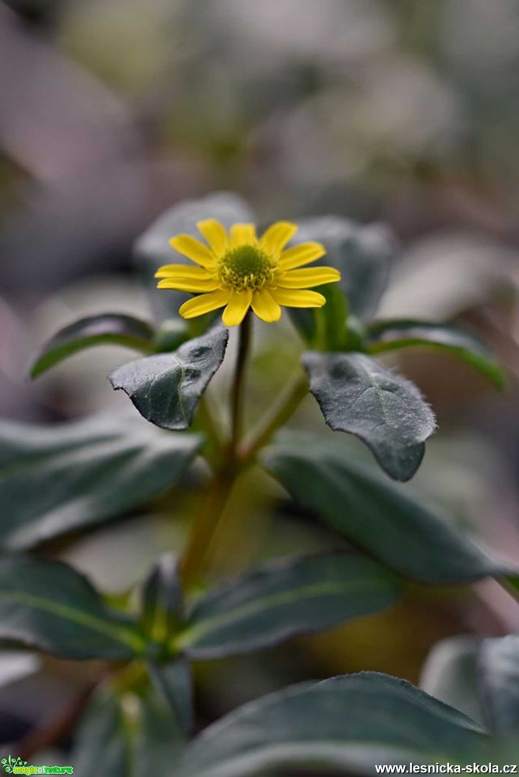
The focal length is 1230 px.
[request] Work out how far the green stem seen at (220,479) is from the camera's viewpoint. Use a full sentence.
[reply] From the viewpoint of this photo, the green stem seen at (220,479) is 15.2cm away.
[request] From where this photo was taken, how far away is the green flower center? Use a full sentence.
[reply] The green flower center sits 13.4cm from the camera.
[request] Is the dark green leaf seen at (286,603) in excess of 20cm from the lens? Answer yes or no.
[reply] No.
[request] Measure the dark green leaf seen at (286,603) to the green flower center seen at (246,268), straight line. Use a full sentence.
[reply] A string stretched from the dark green leaf seen at (286,603) to the green flower center seen at (246,268) would measure 4.0cm.
